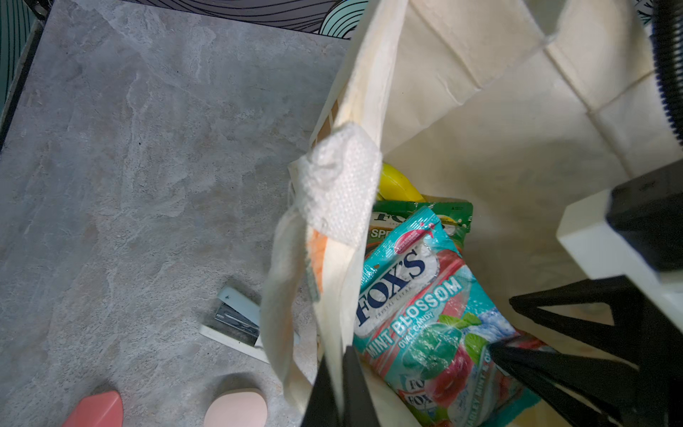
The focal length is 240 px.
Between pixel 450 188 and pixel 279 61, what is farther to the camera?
pixel 279 61

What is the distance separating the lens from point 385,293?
17.8cm

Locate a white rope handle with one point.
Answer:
[340, 185]

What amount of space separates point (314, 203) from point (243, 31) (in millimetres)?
491

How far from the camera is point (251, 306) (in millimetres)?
265

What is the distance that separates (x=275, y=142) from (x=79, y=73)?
0.901ft

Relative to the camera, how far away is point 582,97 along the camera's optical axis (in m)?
0.128

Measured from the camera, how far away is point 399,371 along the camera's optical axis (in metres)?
0.171

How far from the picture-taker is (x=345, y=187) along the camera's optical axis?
2.83 inches

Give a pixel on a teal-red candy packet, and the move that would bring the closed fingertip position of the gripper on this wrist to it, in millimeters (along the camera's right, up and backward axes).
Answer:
(413,306), offset (56, -8, -78)

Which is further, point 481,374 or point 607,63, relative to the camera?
point 481,374

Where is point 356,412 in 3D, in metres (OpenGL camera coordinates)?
(0.005, -0.047, -0.062)

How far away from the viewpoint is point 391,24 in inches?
3.15

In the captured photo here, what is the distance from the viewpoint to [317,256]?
69mm

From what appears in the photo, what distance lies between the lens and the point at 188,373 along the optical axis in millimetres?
258

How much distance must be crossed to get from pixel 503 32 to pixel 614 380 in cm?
16.0

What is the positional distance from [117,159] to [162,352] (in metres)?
0.231

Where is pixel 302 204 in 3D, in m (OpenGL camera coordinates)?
(-0.010, 0.004, -0.069)

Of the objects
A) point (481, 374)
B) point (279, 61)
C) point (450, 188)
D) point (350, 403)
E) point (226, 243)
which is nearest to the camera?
point (350, 403)
